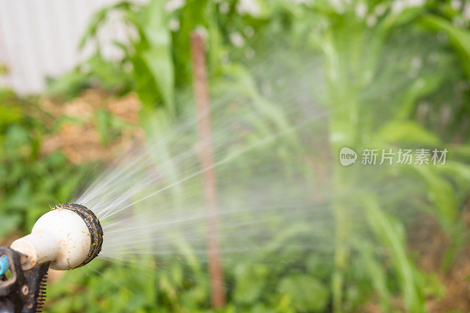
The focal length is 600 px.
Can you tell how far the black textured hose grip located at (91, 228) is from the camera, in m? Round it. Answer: 0.57 m or so.
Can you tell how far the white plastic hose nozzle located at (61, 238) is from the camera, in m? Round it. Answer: 0.56 m or so.
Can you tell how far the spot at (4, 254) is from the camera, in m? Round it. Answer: 0.53 m or so.
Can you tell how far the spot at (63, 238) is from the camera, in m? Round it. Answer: 0.56 m or so.
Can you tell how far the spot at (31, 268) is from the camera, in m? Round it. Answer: 0.55 m or so.
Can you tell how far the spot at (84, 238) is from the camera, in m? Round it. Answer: 0.56 m or so.
